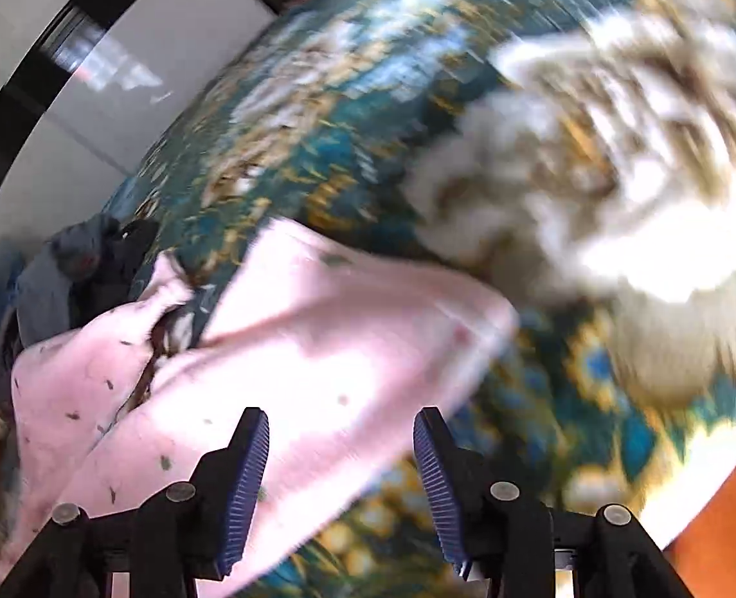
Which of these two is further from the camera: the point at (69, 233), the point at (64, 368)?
I'd go with the point at (69, 233).
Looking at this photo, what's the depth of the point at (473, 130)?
It's about 22.0 cm away.
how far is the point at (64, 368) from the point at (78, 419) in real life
~8.0 cm
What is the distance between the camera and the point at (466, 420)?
The depth is 14.9 cm.
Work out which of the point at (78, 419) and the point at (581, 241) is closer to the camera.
It's the point at (581, 241).
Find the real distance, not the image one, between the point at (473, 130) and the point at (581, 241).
Straight line: 10.6 cm.
